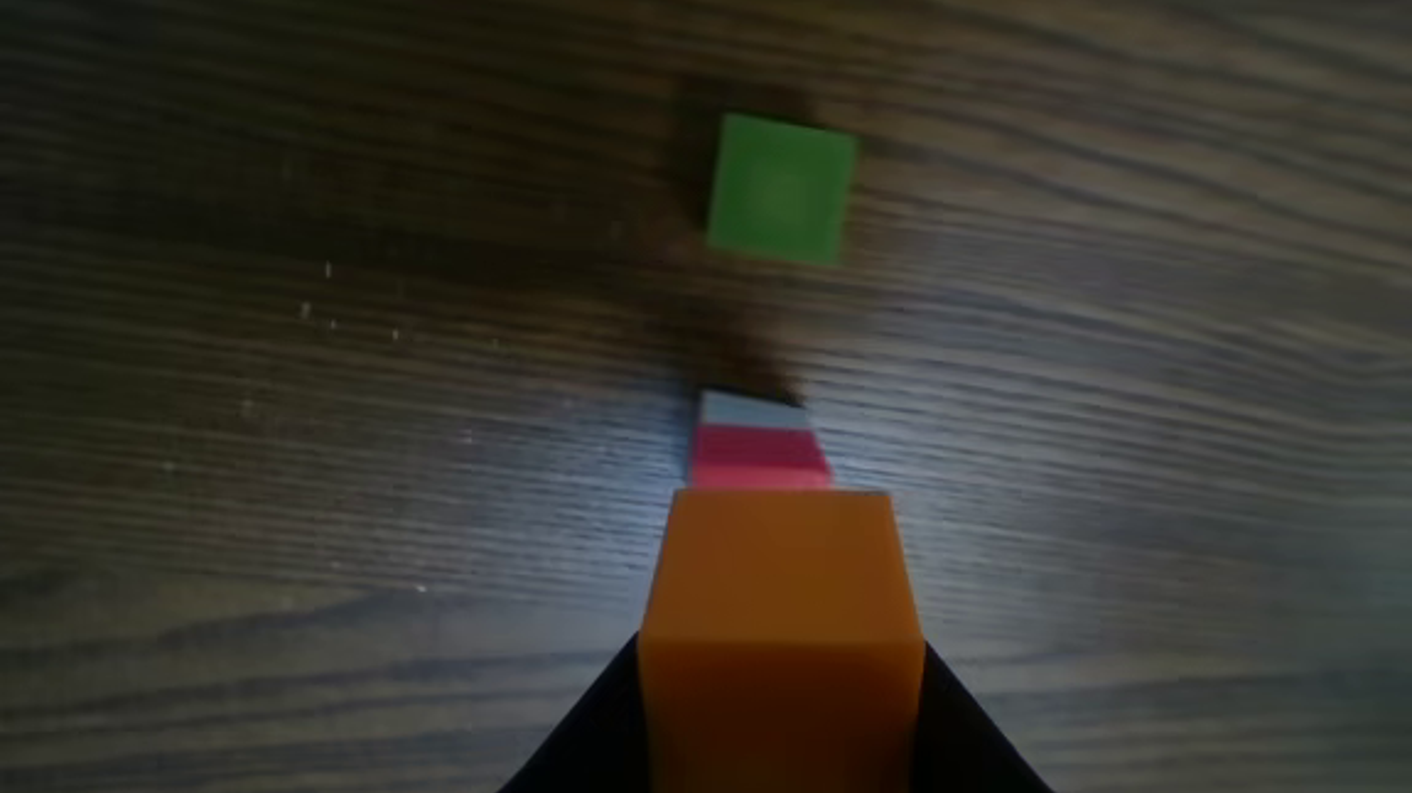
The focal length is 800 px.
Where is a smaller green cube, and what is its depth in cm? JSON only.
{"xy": [782, 168], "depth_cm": 15.5}
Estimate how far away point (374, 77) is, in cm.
16.9
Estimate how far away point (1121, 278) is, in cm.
19.3
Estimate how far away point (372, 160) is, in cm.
17.3
